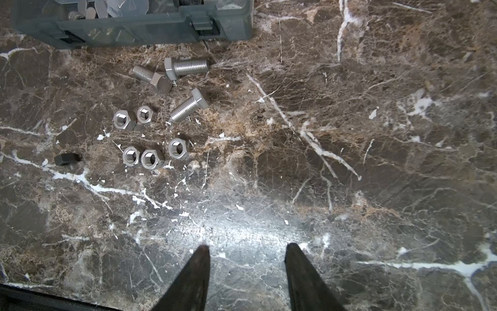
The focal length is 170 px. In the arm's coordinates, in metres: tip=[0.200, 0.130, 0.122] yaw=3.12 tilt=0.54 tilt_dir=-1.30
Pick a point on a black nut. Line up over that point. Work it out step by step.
Black nut: pixel (66, 159)
Where the gripper would land: (264, 204)
Offset right in the image ≈ -0.265 m
Offset up in the image ≈ 0.048 m
Image right, in the arm's axes = (cos(yaw), sin(yaw)) = (cos(3.12), sin(3.12)) = (-1.000, 0.022)
Image up, in the arm's axes = (-sin(yaw), cos(yaw)) = (-0.022, -1.000)
Move = offset right · image right + offset up · image up = -0.265 · (-1.000, 0.022) + 0.048 · (-0.022, -1.000) = (0.264, -0.054) m
Target = tip + move = (0.200, 0.130) + (0.264, -0.054) = (0.464, 0.076) m
Distance to move = √(0.264² + (-0.054)²) = 0.269 m
Lined up before the move (within 0.02 m)? 0.269 ≥ 0.02, so no
